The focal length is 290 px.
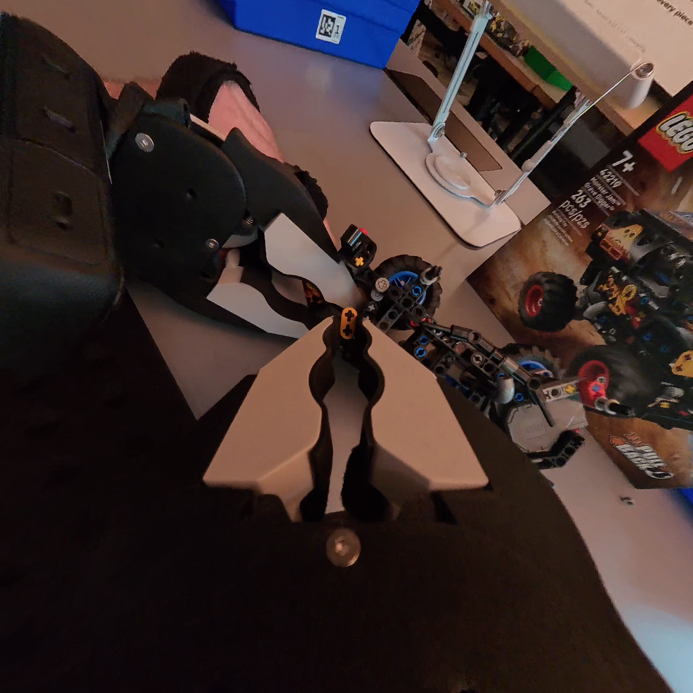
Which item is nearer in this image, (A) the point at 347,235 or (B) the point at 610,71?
(A) the point at 347,235

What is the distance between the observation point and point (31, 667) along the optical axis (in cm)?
9.2

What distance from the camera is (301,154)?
0.304 metres

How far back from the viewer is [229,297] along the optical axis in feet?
0.536

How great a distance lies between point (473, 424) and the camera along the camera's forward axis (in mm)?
78

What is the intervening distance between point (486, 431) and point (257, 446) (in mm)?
58

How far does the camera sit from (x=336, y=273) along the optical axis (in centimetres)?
16.3

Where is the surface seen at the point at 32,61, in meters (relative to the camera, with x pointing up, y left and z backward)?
(0.079, 0.088, -0.081)

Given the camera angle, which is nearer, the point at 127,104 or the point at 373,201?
the point at 127,104

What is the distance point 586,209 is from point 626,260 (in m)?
0.049

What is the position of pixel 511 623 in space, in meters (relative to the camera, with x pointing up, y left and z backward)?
(-0.040, -0.024, -0.042)

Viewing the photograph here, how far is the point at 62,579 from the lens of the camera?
4.02 inches

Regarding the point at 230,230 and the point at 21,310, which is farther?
the point at 230,230

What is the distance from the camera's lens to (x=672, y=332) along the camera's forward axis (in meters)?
0.215

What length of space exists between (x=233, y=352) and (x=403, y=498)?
5.72 inches

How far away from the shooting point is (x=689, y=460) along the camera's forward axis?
23.7 cm

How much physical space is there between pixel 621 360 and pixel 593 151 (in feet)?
4.318

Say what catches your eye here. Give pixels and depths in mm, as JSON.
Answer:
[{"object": "half-built toy truck", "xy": [469, 360], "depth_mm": 153}, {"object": "small yellow connector", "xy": [348, 322], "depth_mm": 140}, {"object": "grey table", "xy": [337, 123], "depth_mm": 360}]
